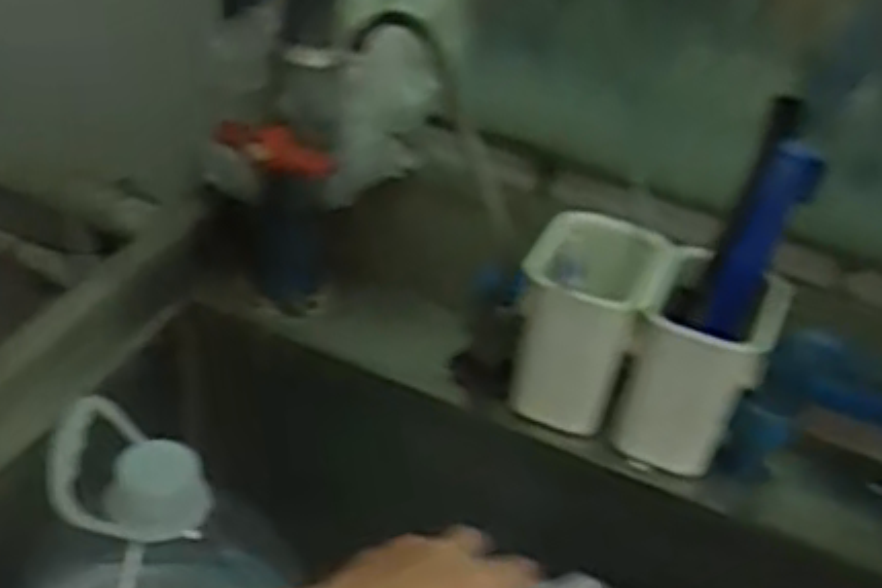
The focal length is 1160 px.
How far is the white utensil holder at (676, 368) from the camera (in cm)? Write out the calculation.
Edges: (522, 262), (770, 354)
Actual size: about 16.4 cm
Apparent size = sqrt((770 - 522)^2 + (354 - 262)^2) = 265 px
Distance = focal length * actual size / apparent size = 1160 * 16.4 / 265 = 71.8 cm
